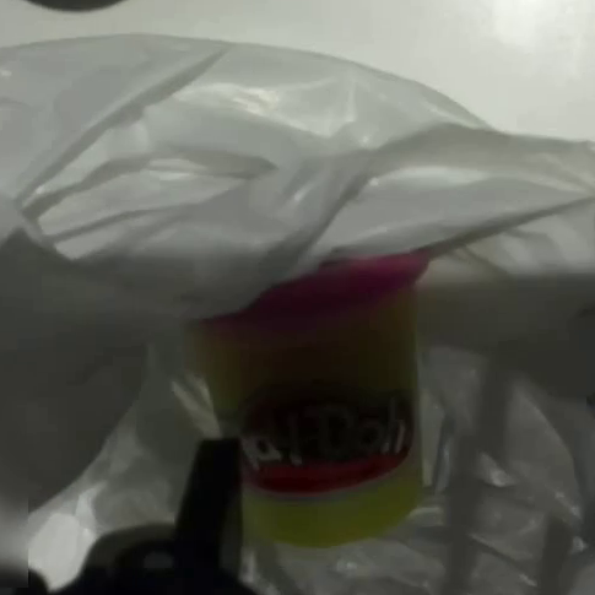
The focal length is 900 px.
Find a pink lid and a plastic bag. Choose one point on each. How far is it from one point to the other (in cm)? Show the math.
Pink lid: at (346, 285), depth ~ 15.2 cm
Plastic bag: at (3, 322), depth ~ 15.3 cm
Difference across the image ~ 5.9 cm
Depth difference = 15.3 - 15.2 = 0.1 cm
Straight-line distance = sqrt(difference across the image**2 + depth difference**2) = sqrt(5.9**2 + 0.1**2) = 5.9 cm
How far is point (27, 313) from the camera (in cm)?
15.3
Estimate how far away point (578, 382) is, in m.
0.174
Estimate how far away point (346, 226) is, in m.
0.150
